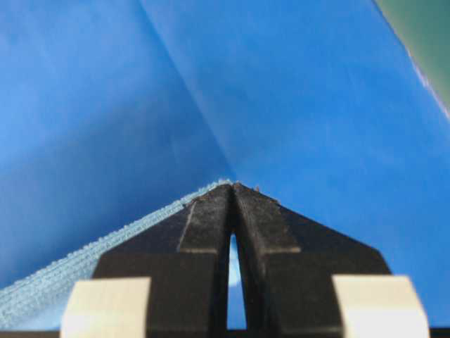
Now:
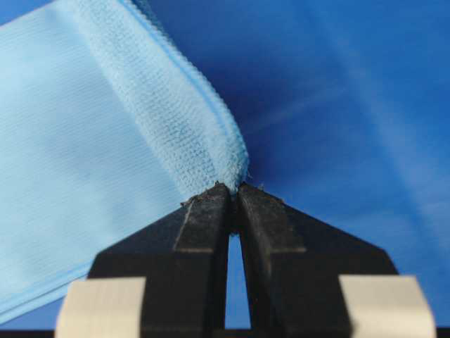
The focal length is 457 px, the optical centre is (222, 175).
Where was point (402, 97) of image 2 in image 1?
hidden
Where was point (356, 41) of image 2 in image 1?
hidden
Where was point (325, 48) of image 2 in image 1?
hidden
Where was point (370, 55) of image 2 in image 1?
hidden
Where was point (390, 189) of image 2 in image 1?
hidden
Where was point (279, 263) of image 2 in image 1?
on the gripper
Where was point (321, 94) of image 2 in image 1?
hidden
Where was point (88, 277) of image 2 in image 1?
on the gripper
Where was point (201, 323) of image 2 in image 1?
on the gripper
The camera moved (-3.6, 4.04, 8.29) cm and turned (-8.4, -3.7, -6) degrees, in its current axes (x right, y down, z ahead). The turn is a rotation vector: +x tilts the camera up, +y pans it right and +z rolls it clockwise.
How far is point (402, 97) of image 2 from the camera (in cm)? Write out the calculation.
In image 1: hidden, so can't triangulate
Depth by eye ≈ 24.0 cm
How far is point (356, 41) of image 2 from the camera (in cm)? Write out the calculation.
In image 1: hidden, so can't triangulate
Depth by eye ≈ 24.2 cm
